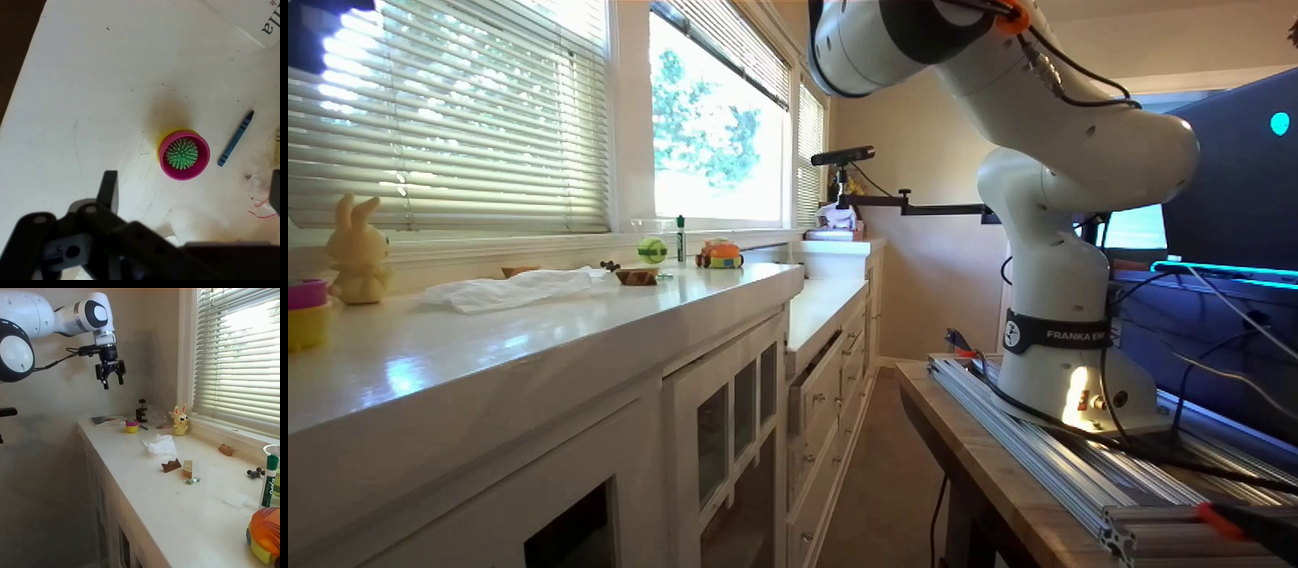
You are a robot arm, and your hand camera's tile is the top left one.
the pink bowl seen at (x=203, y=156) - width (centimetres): 6.1
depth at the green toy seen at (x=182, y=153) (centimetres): 33.4
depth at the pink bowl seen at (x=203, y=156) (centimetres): 33.6
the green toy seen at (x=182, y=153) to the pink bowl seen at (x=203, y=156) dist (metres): 0.025
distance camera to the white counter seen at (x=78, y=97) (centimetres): 33.7
